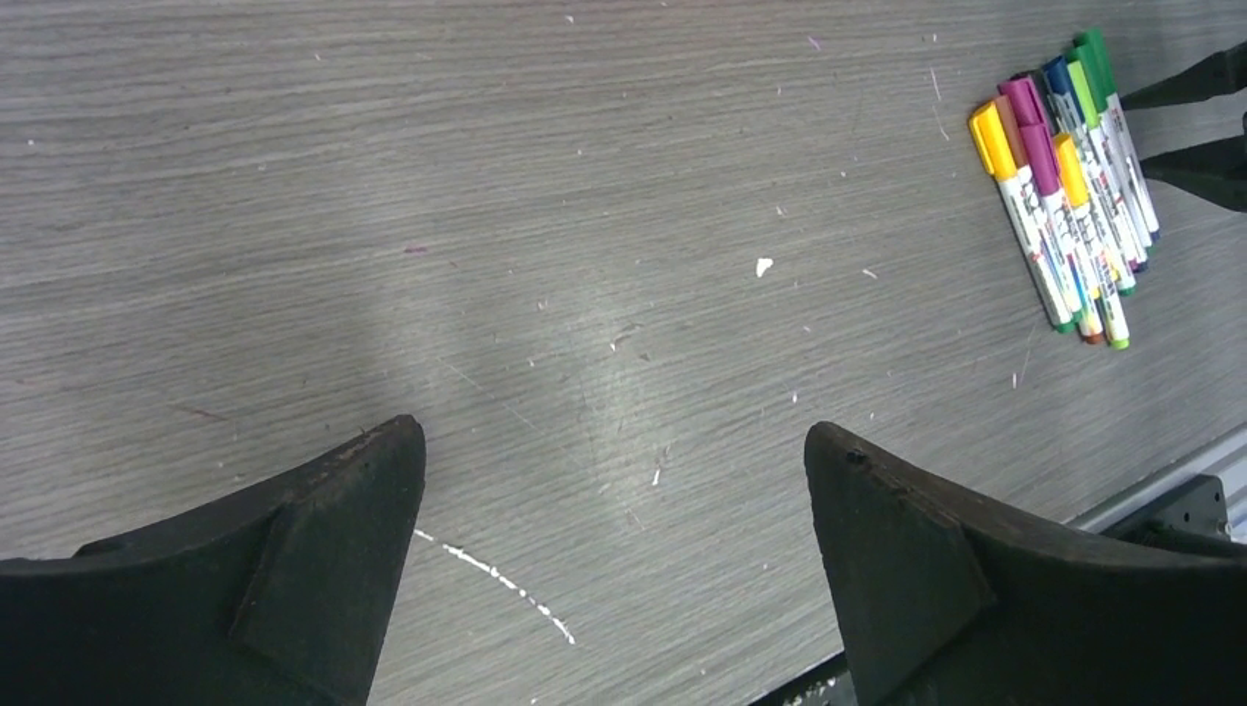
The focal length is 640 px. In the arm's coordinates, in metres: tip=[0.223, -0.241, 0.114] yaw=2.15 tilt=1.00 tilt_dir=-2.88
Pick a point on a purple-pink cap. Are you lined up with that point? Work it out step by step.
Purple-pink cap: pixel (1022, 103)
Spot straight below the gripper: (502, 419)
Error right in the picture ≈ 0.285 m
Error up in the picture ≈ 0.169 m
Picture right, in the arm's axes = (cos(yaw), sin(yaw)) = (cos(2.15), sin(2.15)) = (-0.547, 0.837)
Picture up, in the arm's axes = (-sin(yaw), cos(yaw)) = (-0.837, -0.547)
Move = error right × picture right + error up × picture up = 0.285 × (-0.547, 0.837) + 0.169 × (-0.837, -0.547) = (-0.297, 0.146) m
Target = tip + move = (0.223, -0.241) + (-0.297, 0.146) = (-0.074, -0.095) m
Distance to move = √((-0.297)² + 0.146²) = 0.331 m
Lined up (within 0.02 m)? 0.331 ≥ 0.02, so no
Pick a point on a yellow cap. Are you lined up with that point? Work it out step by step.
Yellow cap: pixel (994, 143)
Spot straight below the gripper: (502, 419)
Error right in the picture ≈ 0.267 m
Error up in the picture ≈ 0.145 m
Picture right, in the arm's axes = (cos(yaw), sin(yaw)) = (cos(2.15), sin(2.15)) = (-0.547, 0.837)
Picture up, in the arm's axes = (-sin(yaw), cos(yaw)) = (-0.837, -0.547)
Move = error right × picture right + error up × picture up = 0.267 × (-0.547, 0.837) + 0.145 × (-0.837, -0.547) = (-0.267, 0.144) m
Target = tip + move = (0.223, -0.241) + (-0.267, 0.144) = (-0.044, -0.097) m
Distance to move = √((-0.267)² + 0.144²) = 0.303 m
Lined up (within 0.02 m)? 0.303 ≥ 0.02, so no
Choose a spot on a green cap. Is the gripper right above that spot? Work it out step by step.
Green cap: pixel (1091, 59)
Spot straight below the gripper: (502, 419)
Error right in the picture ≈ 0.348 m
Error up in the picture ≈ 0.207 m
Picture right, in the arm's axes = (cos(yaw), sin(yaw)) = (cos(2.15), sin(2.15)) = (-0.547, 0.837)
Picture up, in the arm's axes = (-sin(yaw), cos(yaw)) = (-0.837, -0.547)
Move = error right × picture right + error up × picture up = 0.348 × (-0.547, 0.837) + 0.207 × (-0.837, -0.547) = (-0.364, 0.178) m
Target = tip + move = (0.223, -0.241) + (-0.364, 0.178) = (-0.141, -0.063) m
Distance to move = √((-0.364)² + 0.178²) = 0.405 m
Lined up (within 0.02 m)? 0.405 ≥ 0.02, so no
